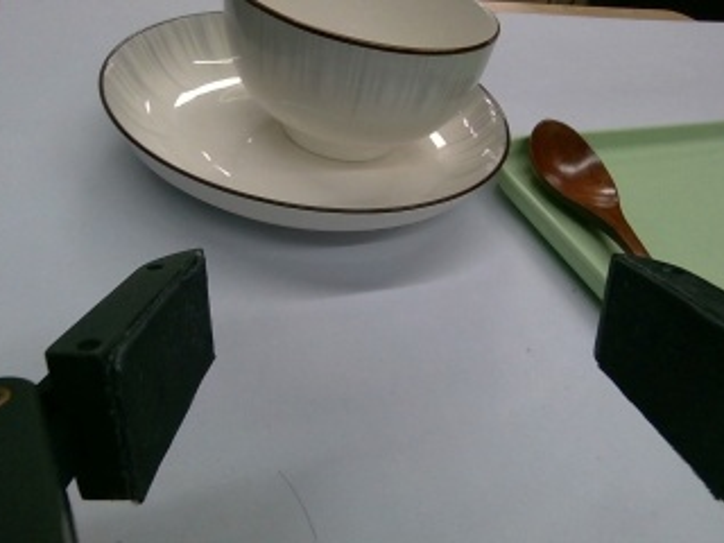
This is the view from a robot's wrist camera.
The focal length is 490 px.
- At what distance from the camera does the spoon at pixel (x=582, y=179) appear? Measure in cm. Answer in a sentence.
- The spoon at pixel (x=582, y=179) lies at roughly 25.1 centimeters from the camera.
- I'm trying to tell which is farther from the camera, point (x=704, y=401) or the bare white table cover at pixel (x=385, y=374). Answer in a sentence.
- Of point (x=704, y=401) and the bare white table cover at pixel (x=385, y=374), the more distant from the viewpoint is the bare white table cover at pixel (x=385, y=374).
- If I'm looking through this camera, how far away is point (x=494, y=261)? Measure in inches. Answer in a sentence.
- The range from the camera to point (x=494, y=261) is 8.4 inches.
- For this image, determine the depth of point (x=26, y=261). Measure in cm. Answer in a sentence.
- Point (x=26, y=261) appears at a camera distance of 17.1 centimeters.
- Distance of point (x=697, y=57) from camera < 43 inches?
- yes
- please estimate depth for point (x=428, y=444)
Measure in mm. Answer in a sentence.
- Along the camera's viewing axis, point (x=428, y=444) is 150 millimeters out.
